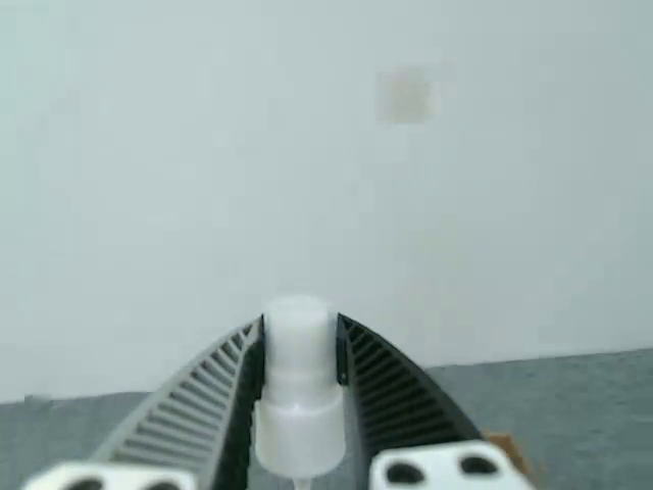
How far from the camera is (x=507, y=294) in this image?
623 mm

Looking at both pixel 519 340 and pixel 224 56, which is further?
pixel 519 340

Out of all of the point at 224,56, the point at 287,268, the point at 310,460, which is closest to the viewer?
the point at 310,460

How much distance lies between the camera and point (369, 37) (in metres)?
0.448

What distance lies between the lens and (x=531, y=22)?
1.506ft

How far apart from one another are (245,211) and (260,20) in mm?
195

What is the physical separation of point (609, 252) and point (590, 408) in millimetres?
209

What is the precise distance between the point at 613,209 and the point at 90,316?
2.124ft

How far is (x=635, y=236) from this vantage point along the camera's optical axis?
60.0 centimetres

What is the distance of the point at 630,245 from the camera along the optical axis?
0.607 m

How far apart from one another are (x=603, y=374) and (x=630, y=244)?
0.567 feet

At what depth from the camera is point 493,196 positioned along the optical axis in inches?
21.83

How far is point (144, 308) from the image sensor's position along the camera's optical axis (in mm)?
539

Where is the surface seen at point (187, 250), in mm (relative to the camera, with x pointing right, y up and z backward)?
(-158, -1, -526)

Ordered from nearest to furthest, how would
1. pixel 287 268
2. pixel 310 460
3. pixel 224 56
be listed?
1. pixel 310 460
2. pixel 224 56
3. pixel 287 268

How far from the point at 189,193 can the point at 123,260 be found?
4.26 inches

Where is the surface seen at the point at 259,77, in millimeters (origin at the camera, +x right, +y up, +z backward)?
(-64, 169, -450)

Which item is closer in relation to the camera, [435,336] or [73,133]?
[73,133]

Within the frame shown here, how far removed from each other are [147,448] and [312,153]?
0.443 metres

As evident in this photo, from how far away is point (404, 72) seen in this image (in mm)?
472

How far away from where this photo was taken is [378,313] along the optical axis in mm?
606

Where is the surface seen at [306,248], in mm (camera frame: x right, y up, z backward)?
(-23, 1, -554)
